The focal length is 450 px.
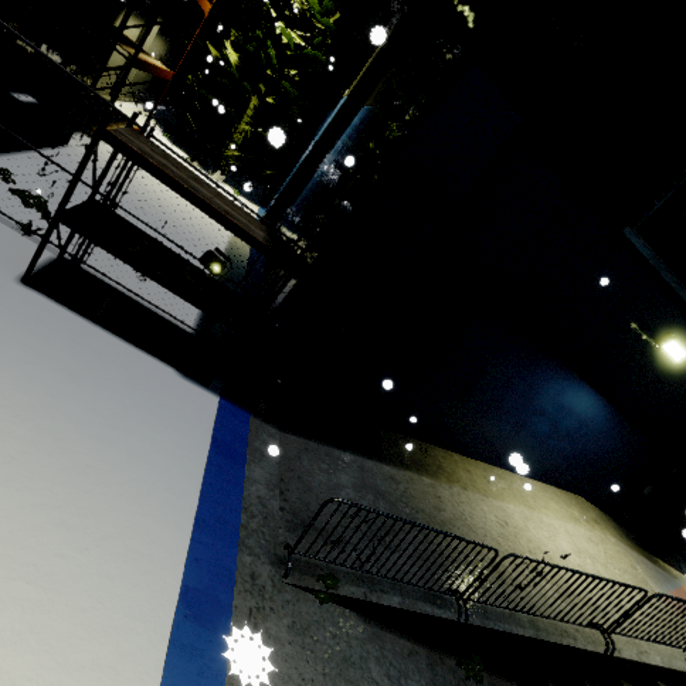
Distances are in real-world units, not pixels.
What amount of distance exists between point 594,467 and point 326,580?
22.5 feet

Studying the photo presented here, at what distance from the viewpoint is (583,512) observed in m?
8.83

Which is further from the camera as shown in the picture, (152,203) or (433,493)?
(152,203)

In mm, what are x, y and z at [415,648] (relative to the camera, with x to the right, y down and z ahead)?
(800, 3392, 4892)

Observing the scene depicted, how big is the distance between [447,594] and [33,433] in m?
4.56

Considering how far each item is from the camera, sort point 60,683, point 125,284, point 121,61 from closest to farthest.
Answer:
1. point 60,683
2. point 125,284
3. point 121,61

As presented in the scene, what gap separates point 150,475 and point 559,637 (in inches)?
205

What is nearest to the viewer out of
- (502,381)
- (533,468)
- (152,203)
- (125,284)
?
(125,284)

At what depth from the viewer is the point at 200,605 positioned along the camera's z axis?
3569mm

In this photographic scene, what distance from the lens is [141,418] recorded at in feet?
15.8

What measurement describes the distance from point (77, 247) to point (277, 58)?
47.9 ft

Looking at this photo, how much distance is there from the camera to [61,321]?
5223 mm

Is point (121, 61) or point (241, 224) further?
point (121, 61)

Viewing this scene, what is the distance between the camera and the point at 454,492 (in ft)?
23.9

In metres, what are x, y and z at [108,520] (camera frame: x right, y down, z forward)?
(-1.96, 1.49, 3.62)

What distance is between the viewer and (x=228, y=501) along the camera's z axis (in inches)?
186

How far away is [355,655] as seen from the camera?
4.24m

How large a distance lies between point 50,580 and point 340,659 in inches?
104

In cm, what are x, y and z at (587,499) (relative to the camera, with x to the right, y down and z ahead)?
(505, 328, 951)

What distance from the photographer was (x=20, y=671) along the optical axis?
2.49m

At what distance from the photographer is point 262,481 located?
5.37 meters

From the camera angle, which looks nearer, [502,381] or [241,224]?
[241,224]

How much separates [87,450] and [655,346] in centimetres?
868
